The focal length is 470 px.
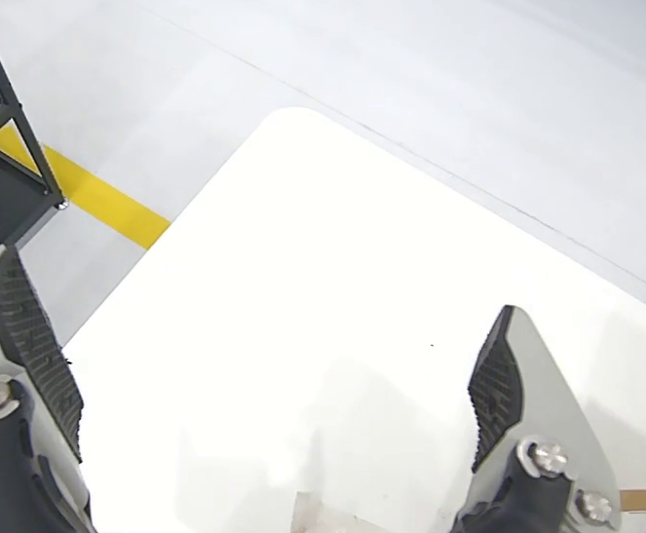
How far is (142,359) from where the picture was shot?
0.40 m

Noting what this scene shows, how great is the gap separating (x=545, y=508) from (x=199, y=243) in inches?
16.69

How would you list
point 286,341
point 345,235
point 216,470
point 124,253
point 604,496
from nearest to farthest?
1. point 604,496
2. point 216,470
3. point 286,341
4. point 345,235
5. point 124,253

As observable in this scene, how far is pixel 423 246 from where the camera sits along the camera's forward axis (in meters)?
0.53

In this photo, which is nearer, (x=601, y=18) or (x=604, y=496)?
(x=604, y=496)

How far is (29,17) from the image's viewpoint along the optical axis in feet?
4.26

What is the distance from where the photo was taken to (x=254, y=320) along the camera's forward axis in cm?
44.7

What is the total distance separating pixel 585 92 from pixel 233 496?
5.886 feet

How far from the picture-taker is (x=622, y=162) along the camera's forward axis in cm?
158.7

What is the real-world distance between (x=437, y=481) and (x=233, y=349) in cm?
21.7

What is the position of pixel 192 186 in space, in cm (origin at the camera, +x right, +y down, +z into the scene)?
(-33.6, -20.8, 117.8)

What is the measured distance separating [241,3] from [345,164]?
1.25 metres

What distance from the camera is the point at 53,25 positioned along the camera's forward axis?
130.2 centimetres

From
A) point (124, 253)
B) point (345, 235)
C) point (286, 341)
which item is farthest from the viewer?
point (124, 253)

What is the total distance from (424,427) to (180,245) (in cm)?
29.1

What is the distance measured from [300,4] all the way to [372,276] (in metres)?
1.39

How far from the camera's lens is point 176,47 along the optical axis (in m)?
1.37

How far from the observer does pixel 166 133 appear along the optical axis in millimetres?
1227

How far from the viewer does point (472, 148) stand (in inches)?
57.60

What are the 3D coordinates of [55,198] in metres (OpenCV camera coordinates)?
(-0.642, -0.167, 1.034)

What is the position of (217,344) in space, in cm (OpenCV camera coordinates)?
(-9.8, 7.3, 42.7)

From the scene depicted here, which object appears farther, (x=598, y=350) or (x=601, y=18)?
(x=601, y=18)

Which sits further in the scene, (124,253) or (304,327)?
(124,253)
